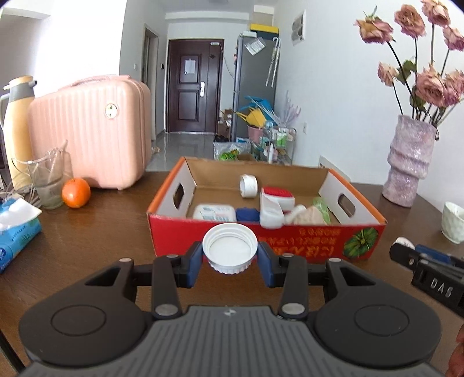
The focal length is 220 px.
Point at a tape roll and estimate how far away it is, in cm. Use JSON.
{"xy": [248, 184], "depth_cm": 41.9}
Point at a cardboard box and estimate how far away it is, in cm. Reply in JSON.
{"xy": [195, 181], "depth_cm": 45.9}
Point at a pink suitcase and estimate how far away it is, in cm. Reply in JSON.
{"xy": [102, 115], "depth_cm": 34.3}
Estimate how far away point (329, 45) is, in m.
1.161
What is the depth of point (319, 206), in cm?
36.8
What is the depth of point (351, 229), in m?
0.249
